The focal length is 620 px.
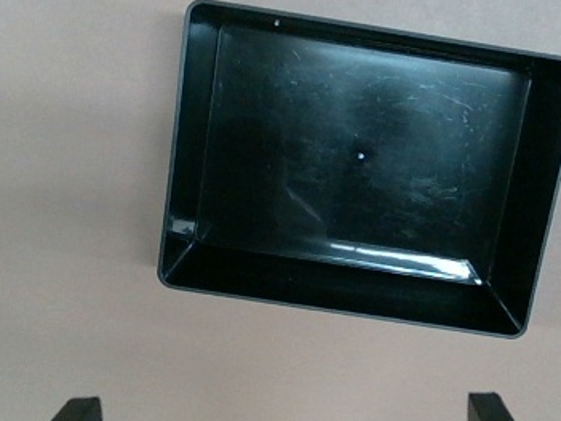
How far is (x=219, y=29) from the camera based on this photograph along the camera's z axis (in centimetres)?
57.4

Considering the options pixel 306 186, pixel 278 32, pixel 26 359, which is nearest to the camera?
pixel 278 32

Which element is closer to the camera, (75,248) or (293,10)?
(293,10)

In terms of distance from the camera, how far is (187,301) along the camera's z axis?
0.650 metres

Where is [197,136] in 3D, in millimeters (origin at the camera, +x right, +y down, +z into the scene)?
(-76, -69, 580)

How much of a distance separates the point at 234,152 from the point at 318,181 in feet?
0.286

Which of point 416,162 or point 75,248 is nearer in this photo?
point 416,162

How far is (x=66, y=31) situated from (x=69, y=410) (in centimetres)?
52.4

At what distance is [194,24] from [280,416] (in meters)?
0.412

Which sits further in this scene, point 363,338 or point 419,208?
point 363,338

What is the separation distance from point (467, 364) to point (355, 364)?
0.116 m

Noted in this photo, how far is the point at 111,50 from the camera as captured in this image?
1.960 feet

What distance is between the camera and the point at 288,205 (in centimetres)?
61.4

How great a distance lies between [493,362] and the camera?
63.6cm

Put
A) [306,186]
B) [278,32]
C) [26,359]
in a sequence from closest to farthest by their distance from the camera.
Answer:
[278,32], [306,186], [26,359]

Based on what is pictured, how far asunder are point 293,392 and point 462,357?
181mm

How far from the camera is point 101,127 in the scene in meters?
0.616

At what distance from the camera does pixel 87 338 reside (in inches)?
26.34

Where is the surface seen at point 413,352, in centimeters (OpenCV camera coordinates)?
(13.8, 14.7, 64.1)

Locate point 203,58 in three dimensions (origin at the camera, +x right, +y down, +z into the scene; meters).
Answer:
(-0.068, -0.135, 0.551)

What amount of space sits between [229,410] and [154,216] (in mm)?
222

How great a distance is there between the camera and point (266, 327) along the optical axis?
25.56 inches

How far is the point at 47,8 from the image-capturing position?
1.947ft
